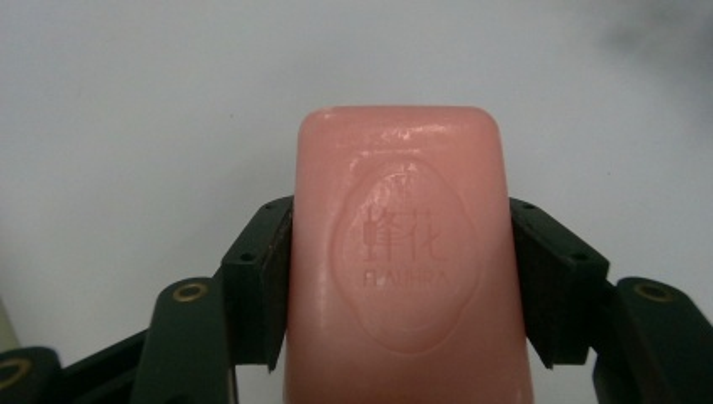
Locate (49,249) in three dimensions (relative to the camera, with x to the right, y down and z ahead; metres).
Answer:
(-0.129, 0.020, 0.152)

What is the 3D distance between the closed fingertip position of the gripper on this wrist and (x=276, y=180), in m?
0.067

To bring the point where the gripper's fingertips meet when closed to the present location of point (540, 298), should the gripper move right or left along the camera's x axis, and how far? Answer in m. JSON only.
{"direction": "right", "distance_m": 0.028}

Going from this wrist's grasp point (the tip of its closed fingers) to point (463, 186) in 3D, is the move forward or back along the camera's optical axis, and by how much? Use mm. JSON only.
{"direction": "back", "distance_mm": 33}

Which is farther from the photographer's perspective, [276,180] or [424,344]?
[276,180]

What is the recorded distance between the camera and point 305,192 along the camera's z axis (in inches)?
3.23

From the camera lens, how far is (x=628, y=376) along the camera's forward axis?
0.198 ft

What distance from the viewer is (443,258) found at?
0.250 feet

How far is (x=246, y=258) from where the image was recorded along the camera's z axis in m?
0.070

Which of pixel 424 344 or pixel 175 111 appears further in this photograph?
pixel 175 111

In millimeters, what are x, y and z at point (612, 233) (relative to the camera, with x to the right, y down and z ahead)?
(104, 13, 148)

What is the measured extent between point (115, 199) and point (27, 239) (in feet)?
0.125

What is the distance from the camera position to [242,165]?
16.3 centimetres

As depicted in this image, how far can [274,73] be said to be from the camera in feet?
0.596

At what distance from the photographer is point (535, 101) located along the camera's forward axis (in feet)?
0.561

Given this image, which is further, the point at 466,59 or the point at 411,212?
the point at 466,59

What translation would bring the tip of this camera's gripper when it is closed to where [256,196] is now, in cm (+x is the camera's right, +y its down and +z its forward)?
(-5.3, -1.0, 4.4)

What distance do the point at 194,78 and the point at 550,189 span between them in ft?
0.576

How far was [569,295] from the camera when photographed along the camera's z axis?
68 millimetres

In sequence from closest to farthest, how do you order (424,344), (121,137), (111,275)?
(424,344) → (111,275) → (121,137)

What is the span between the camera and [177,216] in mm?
156

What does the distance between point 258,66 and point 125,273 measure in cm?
11.3

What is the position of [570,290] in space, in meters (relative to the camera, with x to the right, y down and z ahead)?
(0.040, 0.016, 0.067)

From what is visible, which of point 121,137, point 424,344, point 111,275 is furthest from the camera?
point 121,137

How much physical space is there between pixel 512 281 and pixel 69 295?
16.3 centimetres

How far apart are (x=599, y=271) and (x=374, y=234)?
0.043m

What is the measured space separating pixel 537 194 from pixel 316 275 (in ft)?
0.383
